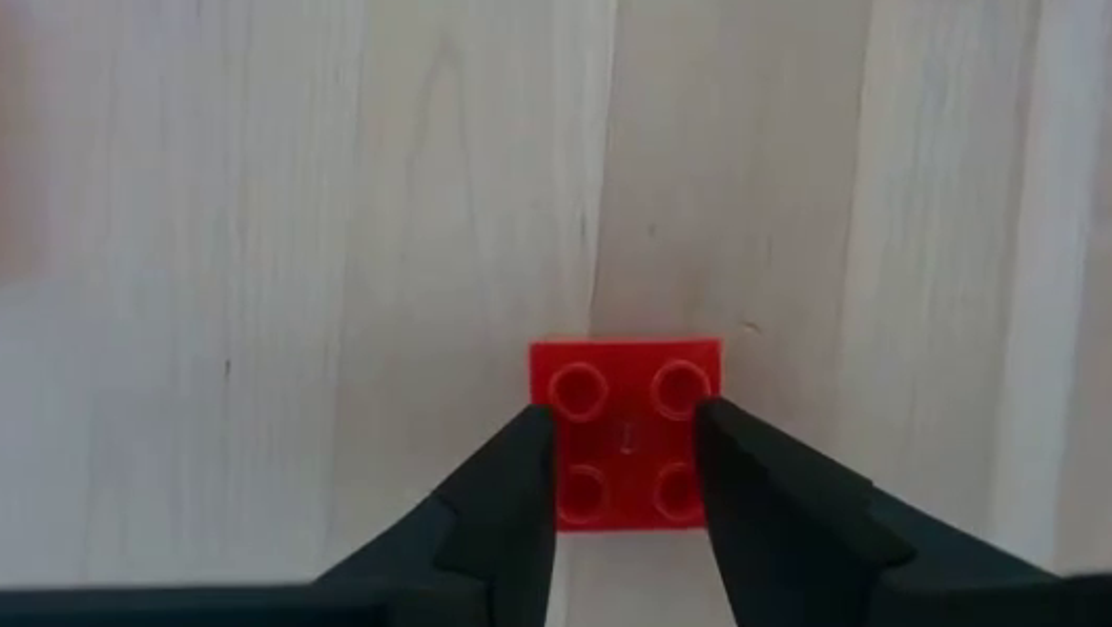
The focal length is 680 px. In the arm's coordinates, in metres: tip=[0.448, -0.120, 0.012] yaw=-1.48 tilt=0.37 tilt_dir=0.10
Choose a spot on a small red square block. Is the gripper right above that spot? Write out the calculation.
Small red square block: at (627, 417)
Going straight down, the gripper lands at: (629, 441)
Gap right in the image ~ -0.001 m
Gap up in the image ~ 0.004 m
Image right, in the arm's axes = (cos(yaw), sin(yaw)) = (cos(-1.48), sin(-1.48)) = (0.091, -0.996)
Image up, in the arm's axes = (-sin(yaw), cos(yaw)) = (0.996, 0.091)
Move = gap right * image right + gap up * image up = -0.001 * (0.091, -0.996) + 0.004 * (0.996, 0.091) = (0.004, 0.001) m
Target = tip + move = (0.448, -0.120) + (0.004, 0.001) = (0.452, -0.119) m
Distance to move = sqrt(0.004**2 + 0.001**2) = 0.004 m
Lined up (within 0.02 m)? 0.004 < 0.02, so yes
